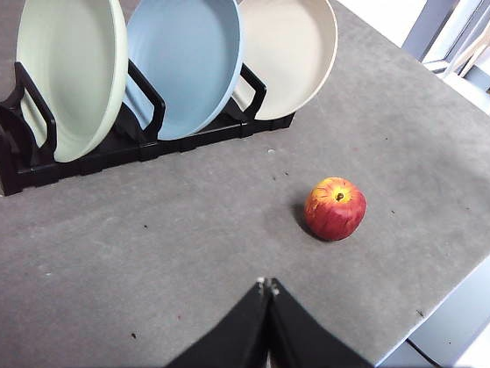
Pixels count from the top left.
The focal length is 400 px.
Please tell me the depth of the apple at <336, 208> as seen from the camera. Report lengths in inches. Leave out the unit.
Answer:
18.0
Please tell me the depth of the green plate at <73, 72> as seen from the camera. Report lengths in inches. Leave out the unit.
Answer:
16.8
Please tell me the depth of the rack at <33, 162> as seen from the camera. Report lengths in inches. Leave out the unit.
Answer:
16.2
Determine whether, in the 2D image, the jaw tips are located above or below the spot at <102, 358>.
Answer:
above
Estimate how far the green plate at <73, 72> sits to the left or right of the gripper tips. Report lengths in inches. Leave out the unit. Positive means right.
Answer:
-8.2
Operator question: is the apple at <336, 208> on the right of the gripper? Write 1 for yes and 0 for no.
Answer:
1
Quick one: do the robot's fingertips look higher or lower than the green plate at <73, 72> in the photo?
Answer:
lower
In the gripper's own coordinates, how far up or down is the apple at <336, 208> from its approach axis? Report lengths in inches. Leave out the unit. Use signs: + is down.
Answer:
3.4
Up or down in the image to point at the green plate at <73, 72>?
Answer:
up
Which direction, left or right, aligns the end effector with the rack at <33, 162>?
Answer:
left
